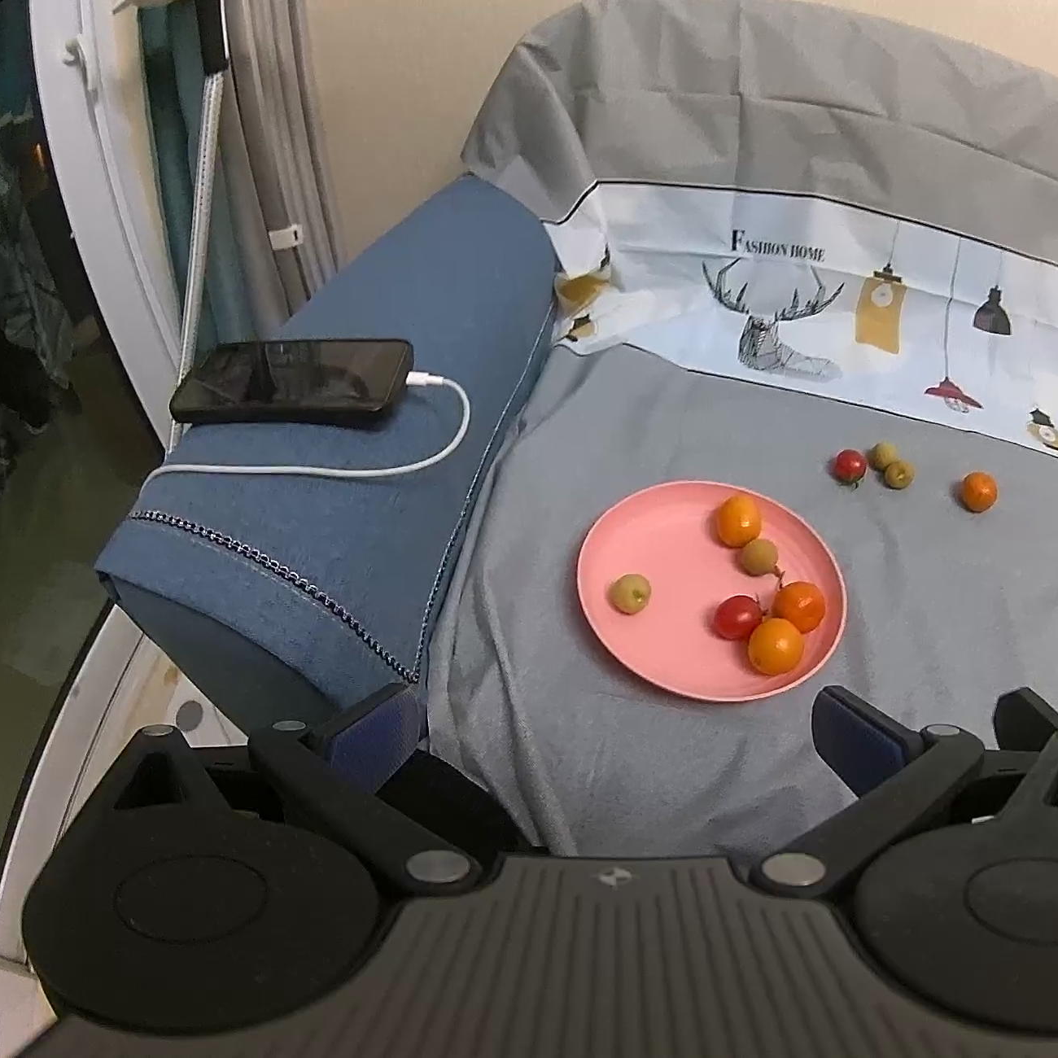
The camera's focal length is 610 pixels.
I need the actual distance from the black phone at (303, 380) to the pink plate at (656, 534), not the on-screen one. 28.3 cm
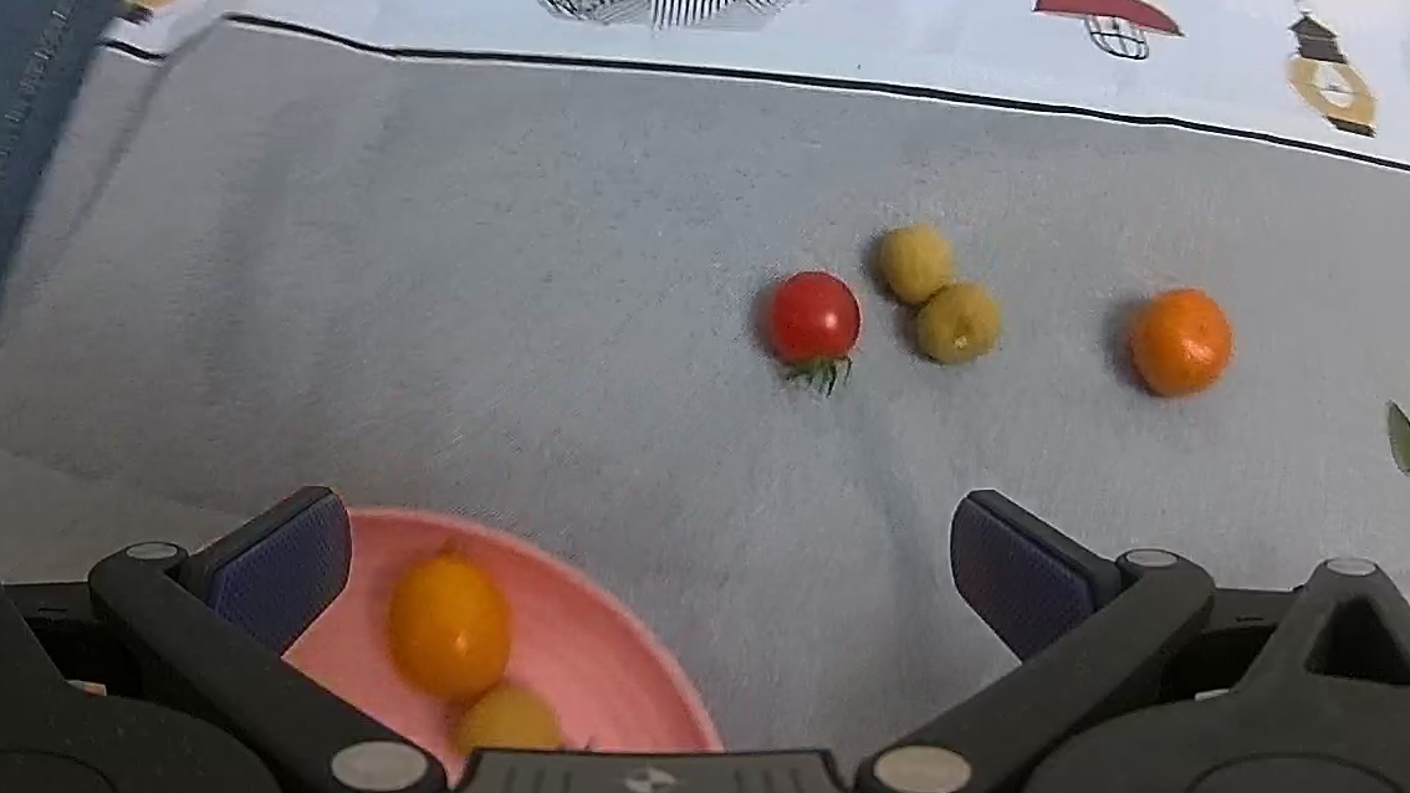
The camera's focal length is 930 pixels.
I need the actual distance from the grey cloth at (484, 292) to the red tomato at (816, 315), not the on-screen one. 11.4 cm
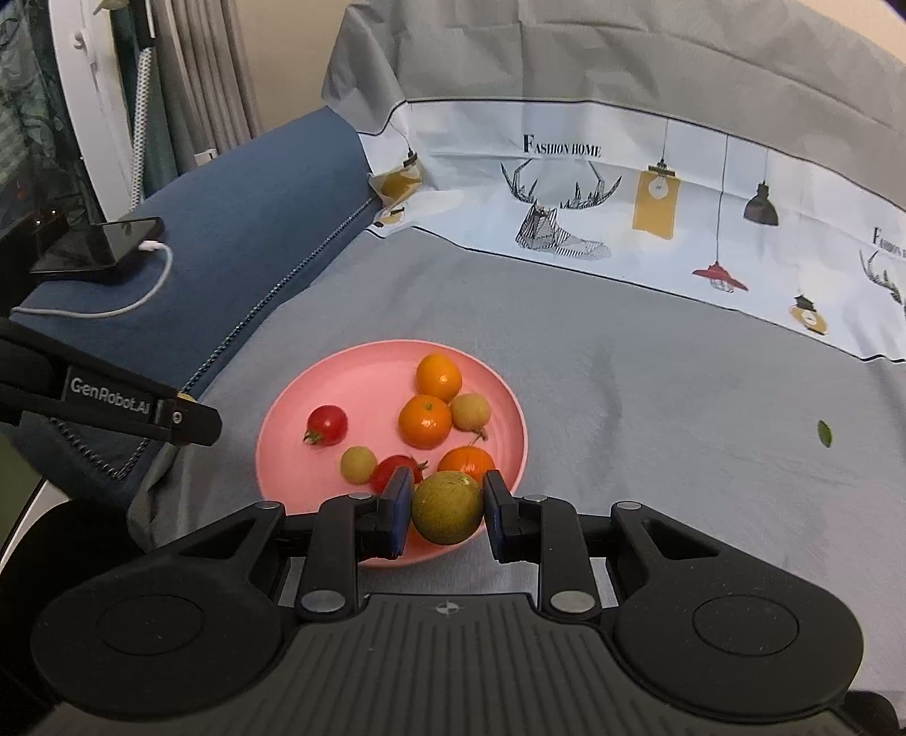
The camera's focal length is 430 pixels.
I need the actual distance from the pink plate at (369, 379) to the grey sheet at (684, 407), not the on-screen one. 27.3 cm
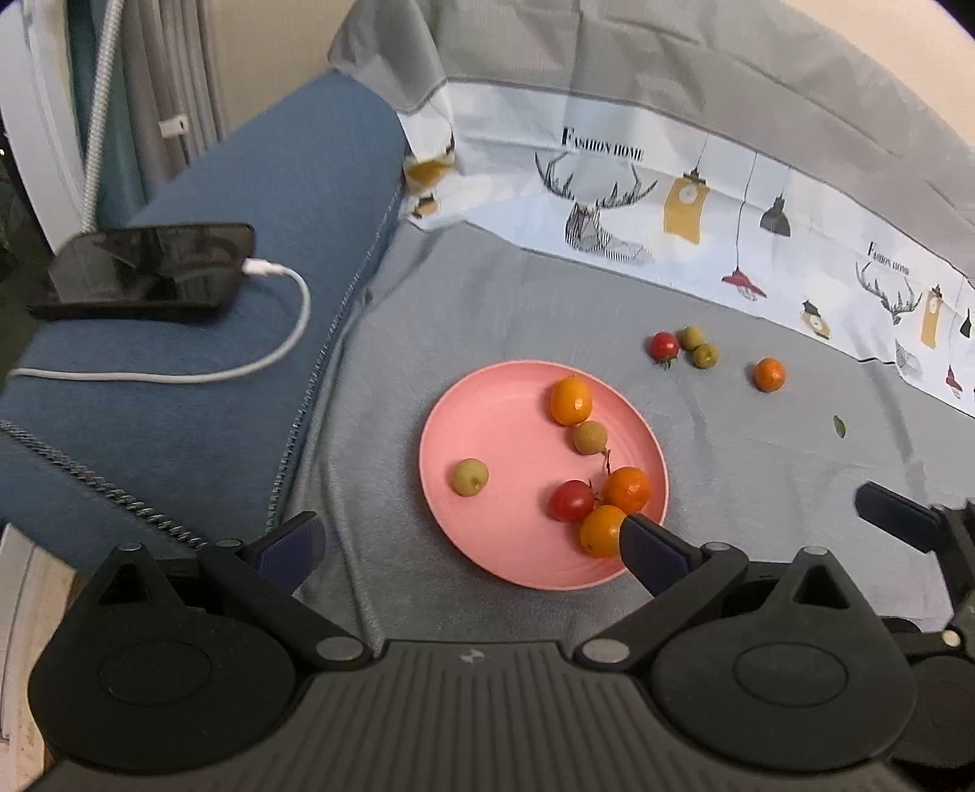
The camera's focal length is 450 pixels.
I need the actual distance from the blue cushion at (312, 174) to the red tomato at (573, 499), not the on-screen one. 33.8 cm
